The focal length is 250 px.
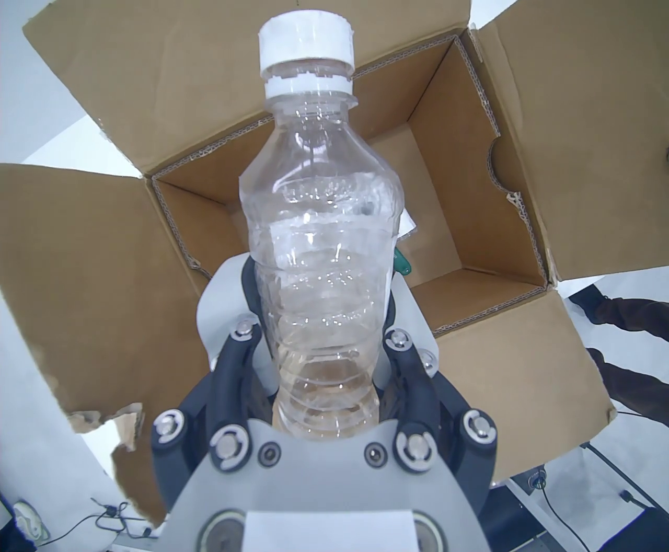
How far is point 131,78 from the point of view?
15.5 cm

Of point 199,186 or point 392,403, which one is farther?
point 199,186

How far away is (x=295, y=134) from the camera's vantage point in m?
0.084

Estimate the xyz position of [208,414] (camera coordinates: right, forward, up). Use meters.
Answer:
(-0.033, 0.069, -0.038)

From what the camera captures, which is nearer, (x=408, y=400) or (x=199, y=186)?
(x=408, y=400)

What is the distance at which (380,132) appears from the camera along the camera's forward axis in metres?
0.335

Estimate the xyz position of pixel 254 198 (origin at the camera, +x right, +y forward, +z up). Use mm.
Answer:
(-24, 83, 27)

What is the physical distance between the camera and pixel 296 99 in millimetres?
81

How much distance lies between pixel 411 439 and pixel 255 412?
45mm

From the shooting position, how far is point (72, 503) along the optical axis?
1081 millimetres

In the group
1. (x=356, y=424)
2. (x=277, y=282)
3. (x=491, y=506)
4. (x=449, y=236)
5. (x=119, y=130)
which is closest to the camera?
(x=277, y=282)

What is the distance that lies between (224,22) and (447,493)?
0.841 ft

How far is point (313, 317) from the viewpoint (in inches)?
3.67

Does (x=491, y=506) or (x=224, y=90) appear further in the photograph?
(x=491, y=506)

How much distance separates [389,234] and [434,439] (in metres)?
0.066

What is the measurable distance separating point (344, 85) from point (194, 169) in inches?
7.11

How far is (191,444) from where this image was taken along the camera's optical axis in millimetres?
67

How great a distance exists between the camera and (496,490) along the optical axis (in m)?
0.602

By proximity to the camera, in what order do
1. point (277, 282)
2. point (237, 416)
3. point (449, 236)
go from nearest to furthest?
point (237, 416) < point (277, 282) < point (449, 236)

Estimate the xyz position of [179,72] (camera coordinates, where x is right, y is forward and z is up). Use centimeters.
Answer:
(-10.1, 16.1, 14.3)

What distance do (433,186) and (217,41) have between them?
0.988 ft

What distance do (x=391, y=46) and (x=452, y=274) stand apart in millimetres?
279

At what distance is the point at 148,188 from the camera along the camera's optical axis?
19.8 centimetres
